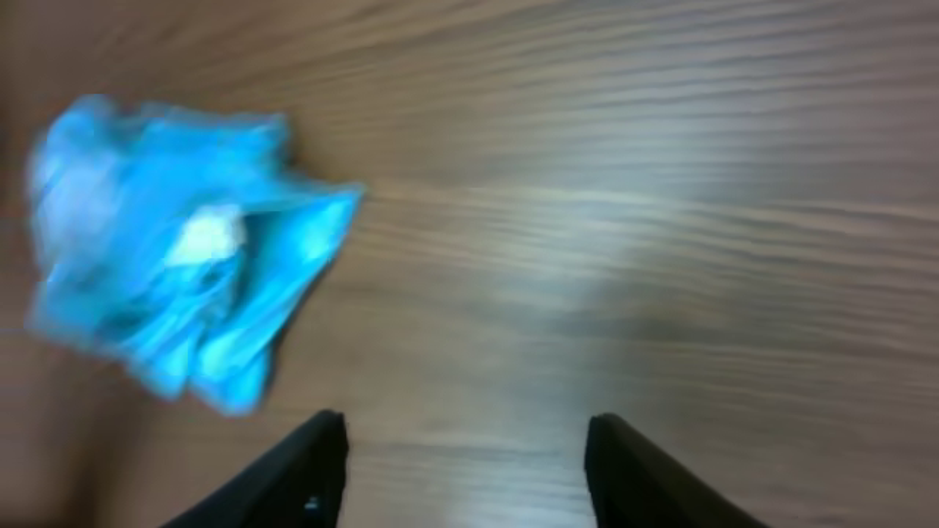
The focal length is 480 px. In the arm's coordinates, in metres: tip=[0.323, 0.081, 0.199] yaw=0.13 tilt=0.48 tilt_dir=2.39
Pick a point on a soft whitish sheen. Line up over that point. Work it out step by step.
Soft whitish sheen: pixel (690, 207)
Where the gripper would land: (573, 298)
Gap right in the picture ≈ 0.064 m
Gap up in the picture ≈ 0.055 m
Picture right, in the arm's axes = (cos(yaw), sin(yaw)) = (cos(0.13), sin(0.13)) = (0.992, 0.130)
Picture up, in the arm's axes = (-sin(yaw), cos(yaw)) = (-0.130, 0.992)
Move = gap right * picture right + gap up * picture up = 0.064 * (0.992, 0.130) + 0.055 * (-0.130, 0.992) = (0.056, 0.063) m
Goal = tip + move = (0.323, 0.081) + (0.056, 0.063) = (0.379, 0.144) m
Distance to move = sqrt(0.056^2 + 0.063^2) = 0.084 m
Lined up before the move (within 0.02 m)? 0.084 >= 0.02, so no
